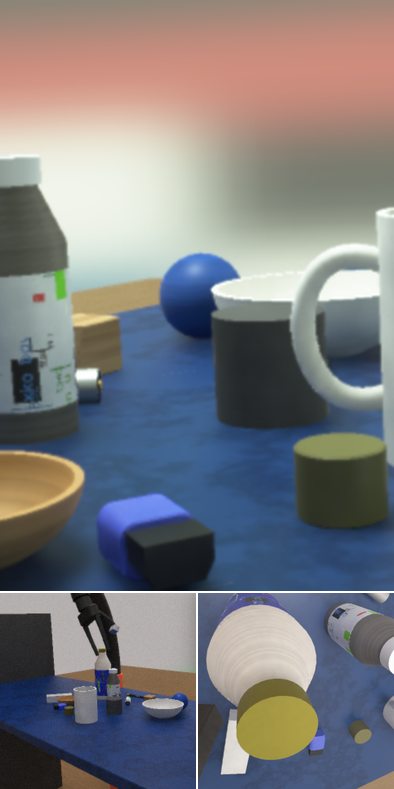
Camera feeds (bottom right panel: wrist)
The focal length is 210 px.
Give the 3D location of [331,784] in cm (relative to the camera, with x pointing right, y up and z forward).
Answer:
(7.6, -20.0, 44.4)

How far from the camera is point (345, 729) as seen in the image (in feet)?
1.212

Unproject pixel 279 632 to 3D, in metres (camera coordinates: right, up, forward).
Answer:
(-0.008, 0.030, 0.106)

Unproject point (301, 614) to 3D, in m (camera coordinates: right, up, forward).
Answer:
(0.006, 0.094, 0.252)

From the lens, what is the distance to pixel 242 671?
9.4 centimetres

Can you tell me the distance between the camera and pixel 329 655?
28.8 cm

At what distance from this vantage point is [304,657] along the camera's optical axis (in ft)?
0.361

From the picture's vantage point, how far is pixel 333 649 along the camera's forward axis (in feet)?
0.934

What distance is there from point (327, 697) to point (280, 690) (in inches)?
10.09

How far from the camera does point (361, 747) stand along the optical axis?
405mm

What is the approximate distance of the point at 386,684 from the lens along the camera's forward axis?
1.106 ft

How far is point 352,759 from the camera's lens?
0.417 metres

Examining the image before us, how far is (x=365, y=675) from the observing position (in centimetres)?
31.8

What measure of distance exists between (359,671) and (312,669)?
0.211m
